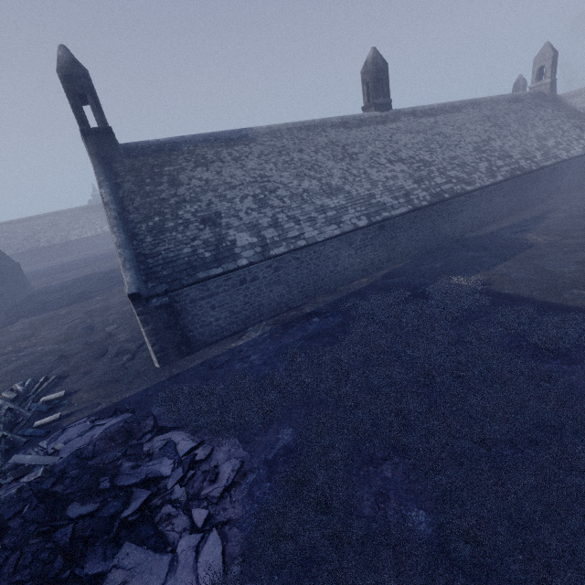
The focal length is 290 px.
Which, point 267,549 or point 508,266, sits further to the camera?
point 508,266

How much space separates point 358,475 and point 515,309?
7.59 meters

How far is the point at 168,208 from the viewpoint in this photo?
1335 centimetres

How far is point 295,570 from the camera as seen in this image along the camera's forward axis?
4820 mm

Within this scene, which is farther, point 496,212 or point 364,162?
point 496,212

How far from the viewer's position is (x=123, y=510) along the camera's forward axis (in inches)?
233

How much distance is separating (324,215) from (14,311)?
28453mm

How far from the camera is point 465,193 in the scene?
60.8 feet

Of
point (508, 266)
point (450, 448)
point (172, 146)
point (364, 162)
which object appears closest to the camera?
point (450, 448)

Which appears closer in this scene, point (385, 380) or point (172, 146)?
point (385, 380)

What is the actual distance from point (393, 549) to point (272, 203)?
13.5 m

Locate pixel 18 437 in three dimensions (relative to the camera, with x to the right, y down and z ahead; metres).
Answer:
(-8.48, 4.49, 9.06)

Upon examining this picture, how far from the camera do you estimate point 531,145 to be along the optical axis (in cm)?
2362

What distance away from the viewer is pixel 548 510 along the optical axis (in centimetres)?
453

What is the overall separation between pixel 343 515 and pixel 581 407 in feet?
18.1

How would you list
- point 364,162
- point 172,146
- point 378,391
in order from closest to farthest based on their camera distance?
point 378,391
point 172,146
point 364,162

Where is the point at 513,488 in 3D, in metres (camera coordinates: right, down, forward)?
(3.75, 3.33, 4.96)

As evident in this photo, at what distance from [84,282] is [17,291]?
5815 millimetres

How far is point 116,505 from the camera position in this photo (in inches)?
237

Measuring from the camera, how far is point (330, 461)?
20.3 ft

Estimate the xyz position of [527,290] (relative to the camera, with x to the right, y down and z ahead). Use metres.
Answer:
(9.32, -0.09, 11.59)

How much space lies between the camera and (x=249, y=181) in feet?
50.1

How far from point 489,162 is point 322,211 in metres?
14.8
